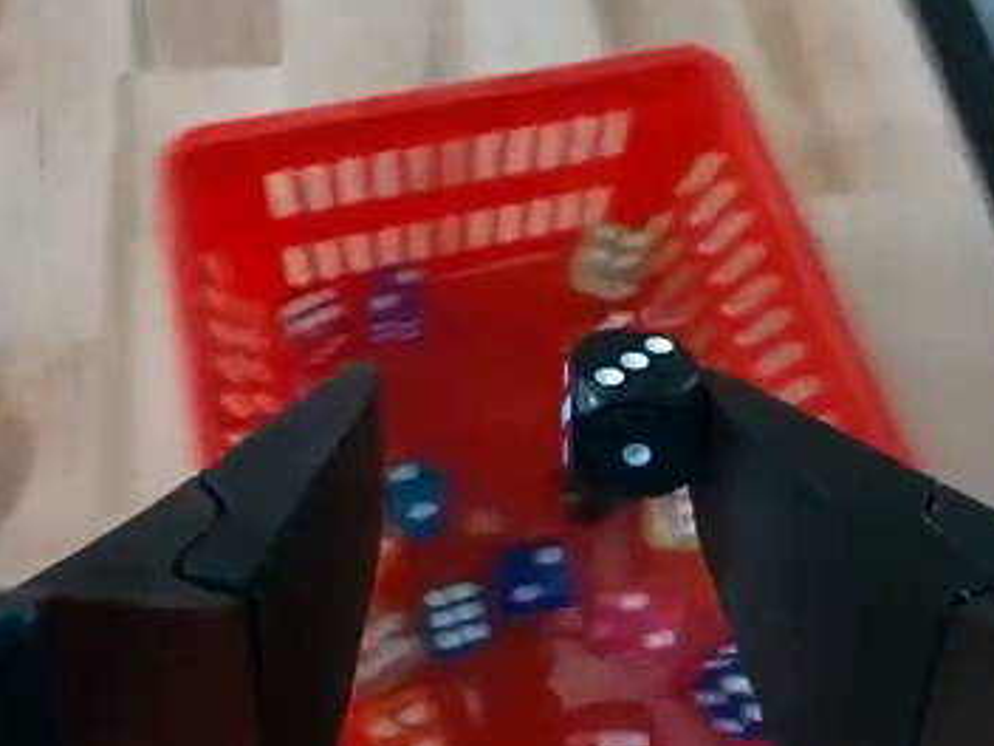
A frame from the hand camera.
Tell me the gap between the fingertips and the red basket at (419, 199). A rough figure will do.

9 cm

